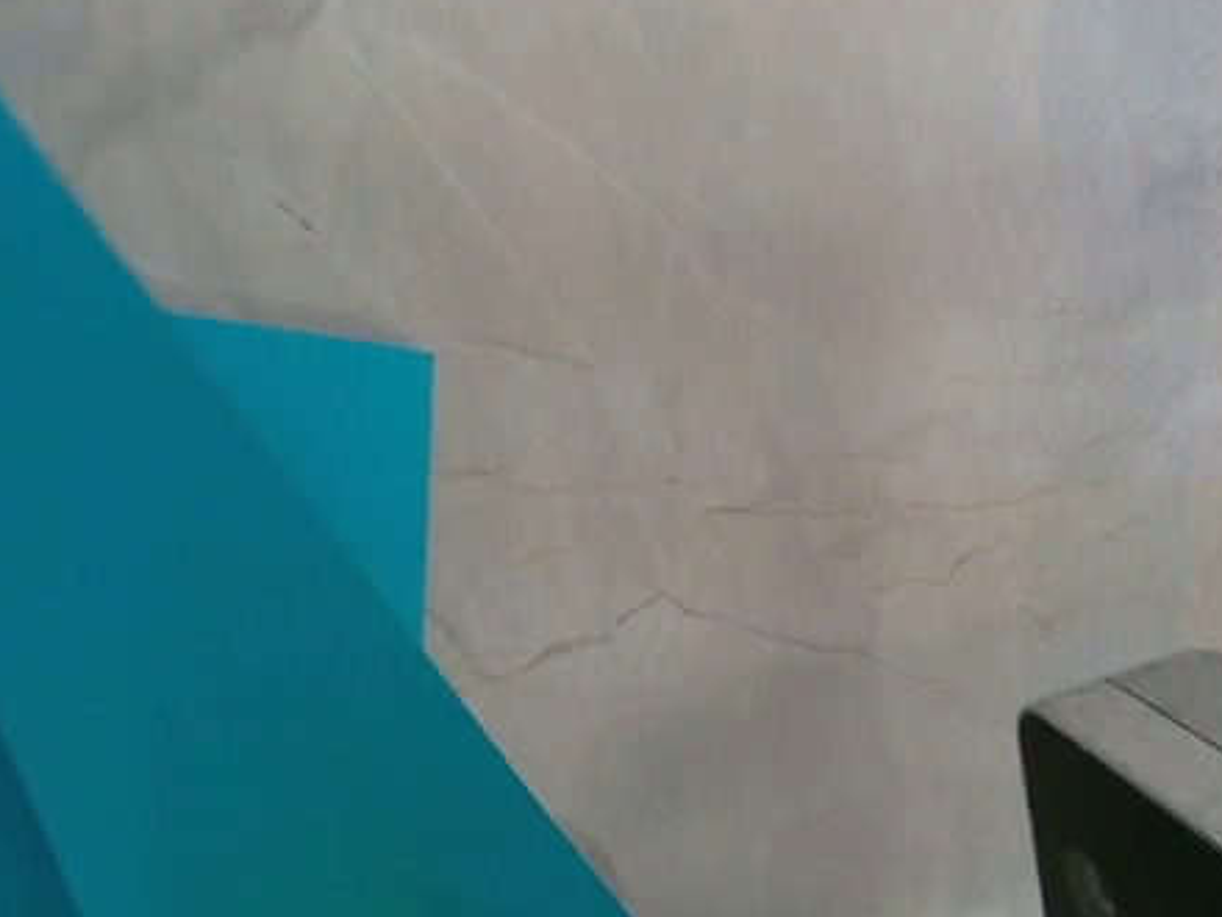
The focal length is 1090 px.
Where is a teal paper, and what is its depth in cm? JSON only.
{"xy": [270, 801], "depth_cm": 9.1}
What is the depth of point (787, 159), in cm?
18.1
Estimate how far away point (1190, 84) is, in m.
0.311
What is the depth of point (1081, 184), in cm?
26.4
